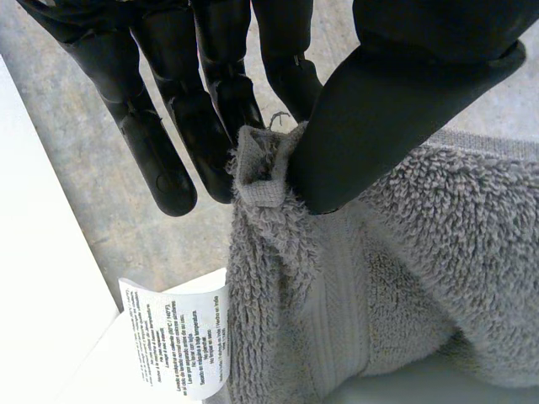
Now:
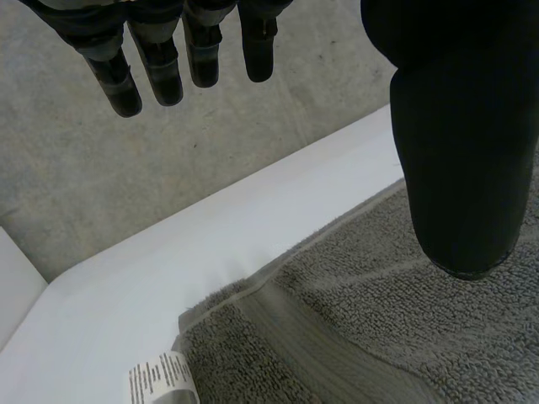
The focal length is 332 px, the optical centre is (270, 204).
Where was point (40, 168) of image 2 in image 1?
[131, 203]
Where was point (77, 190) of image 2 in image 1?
[160, 226]
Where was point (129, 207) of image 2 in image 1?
[203, 248]
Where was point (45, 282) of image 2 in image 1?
[118, 311]
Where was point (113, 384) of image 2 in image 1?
out of view
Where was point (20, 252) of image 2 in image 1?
[102, 279]
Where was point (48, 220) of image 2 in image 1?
[130, 252]
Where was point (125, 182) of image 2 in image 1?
[203, 223]
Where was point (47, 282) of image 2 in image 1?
[119, 311]
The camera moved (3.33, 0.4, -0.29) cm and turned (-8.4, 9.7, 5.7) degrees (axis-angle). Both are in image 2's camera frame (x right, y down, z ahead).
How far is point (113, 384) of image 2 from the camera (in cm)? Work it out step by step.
Match in image 1: out of view, so can't triangulate
Estimated depth ≈ 29.5 cm
